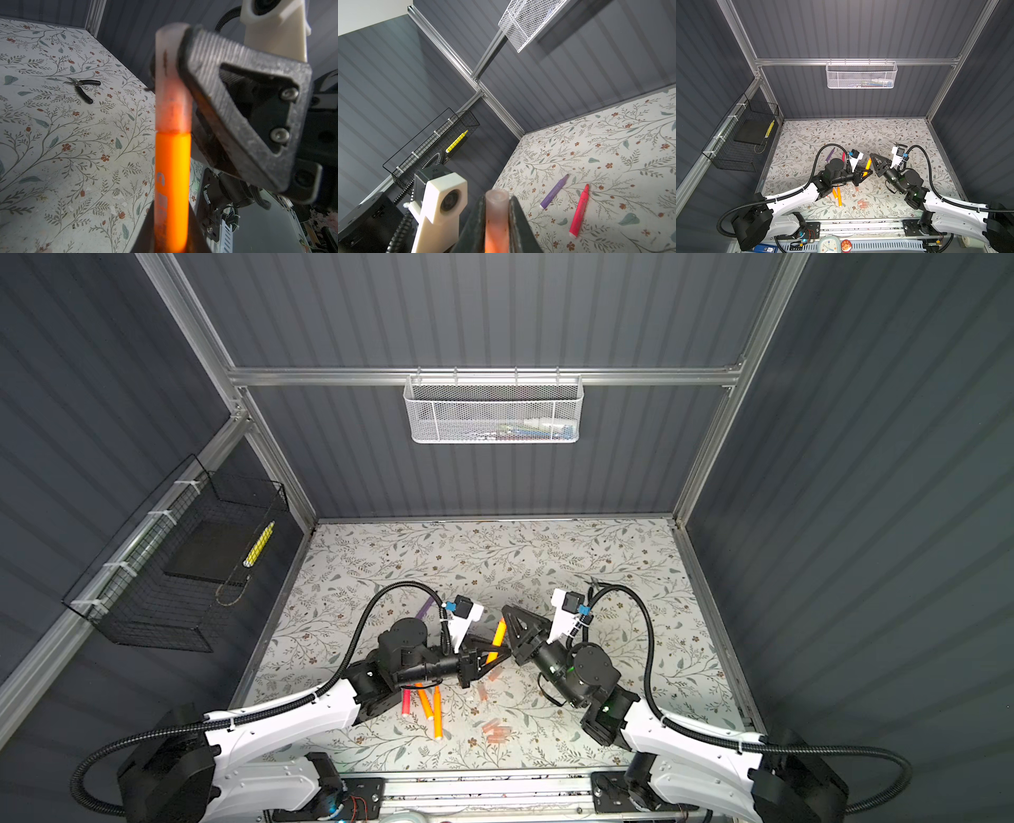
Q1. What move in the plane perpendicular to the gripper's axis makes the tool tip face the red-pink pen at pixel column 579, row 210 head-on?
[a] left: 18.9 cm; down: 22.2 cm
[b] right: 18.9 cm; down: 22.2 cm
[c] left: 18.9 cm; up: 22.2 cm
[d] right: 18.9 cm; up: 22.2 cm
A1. [b]

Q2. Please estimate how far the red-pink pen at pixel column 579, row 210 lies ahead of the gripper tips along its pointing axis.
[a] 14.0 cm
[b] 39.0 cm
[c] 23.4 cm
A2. [a]

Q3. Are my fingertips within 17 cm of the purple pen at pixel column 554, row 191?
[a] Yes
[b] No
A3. [b]

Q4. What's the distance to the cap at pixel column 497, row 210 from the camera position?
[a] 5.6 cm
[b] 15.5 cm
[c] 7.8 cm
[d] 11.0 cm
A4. [c]

